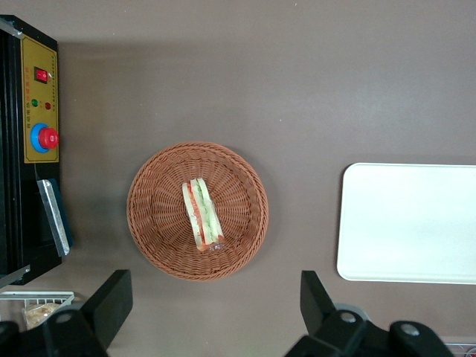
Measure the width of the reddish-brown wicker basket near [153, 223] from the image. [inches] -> 11.5 inches, roughly.
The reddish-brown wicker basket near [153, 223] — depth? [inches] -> Estimated at 25.2 inches.
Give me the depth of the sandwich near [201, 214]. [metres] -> That's 0.551 metres.
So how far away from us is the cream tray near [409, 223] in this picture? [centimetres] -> It's 62.8 centimetres away.
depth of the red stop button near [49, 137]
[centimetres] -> 57.2 centimetres from the camera.
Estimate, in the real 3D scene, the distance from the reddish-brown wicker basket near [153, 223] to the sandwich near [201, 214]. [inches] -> Just about 5.9 inches.
